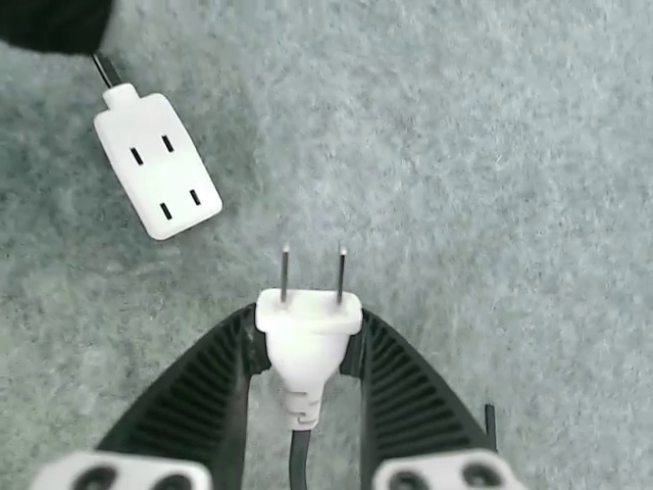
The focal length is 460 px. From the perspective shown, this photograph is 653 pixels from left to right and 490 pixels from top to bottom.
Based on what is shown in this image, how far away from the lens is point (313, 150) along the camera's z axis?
8.52 inches

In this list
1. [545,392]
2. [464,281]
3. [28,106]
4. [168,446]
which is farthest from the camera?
[545,392]

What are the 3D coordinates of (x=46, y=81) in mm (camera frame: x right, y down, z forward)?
(-111, -63, 175)

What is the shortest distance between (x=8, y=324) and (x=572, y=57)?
0.320 meters

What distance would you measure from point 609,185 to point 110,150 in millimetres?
285

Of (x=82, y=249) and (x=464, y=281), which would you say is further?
(x=464, y=281)

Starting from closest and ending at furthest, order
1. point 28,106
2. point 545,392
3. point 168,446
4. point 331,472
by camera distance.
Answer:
point 168,446 < point 28,106 < point 331,472 < point 545,392

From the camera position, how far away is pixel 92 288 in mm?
183

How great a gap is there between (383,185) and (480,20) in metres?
0.109

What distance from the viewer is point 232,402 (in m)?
0.092

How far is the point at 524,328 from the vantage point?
270 mm

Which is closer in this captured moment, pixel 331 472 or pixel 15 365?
pixel 15 365

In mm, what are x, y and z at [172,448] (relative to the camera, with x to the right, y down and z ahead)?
(-28, 35, 79)

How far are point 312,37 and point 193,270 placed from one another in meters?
0.120

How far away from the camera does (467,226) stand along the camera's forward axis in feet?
0.828

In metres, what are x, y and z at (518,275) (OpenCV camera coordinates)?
(0.105, 0.017, 0.267)

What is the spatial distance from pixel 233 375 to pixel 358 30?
185 millimetres

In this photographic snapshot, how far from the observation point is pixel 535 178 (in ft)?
0.886

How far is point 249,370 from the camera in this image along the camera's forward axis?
107 mm

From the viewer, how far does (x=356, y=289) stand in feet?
0.742

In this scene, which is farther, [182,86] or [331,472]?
[331,472]

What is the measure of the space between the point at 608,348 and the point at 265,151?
24.9cm

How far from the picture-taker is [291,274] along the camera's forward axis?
21.4 centimetres
